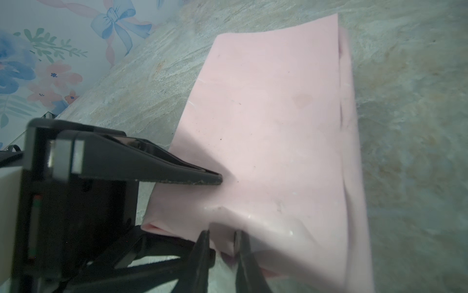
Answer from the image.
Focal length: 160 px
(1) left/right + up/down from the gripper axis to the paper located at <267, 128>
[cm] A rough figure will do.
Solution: Move the gripper 4 cm to the right and 4 cm up.
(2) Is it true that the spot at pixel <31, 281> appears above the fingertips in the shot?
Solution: No.
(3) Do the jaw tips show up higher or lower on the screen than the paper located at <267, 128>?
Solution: The jaw tips are lower in the shot.
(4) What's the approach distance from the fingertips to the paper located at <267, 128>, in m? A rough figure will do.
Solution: 0.05 m from the fingertips.
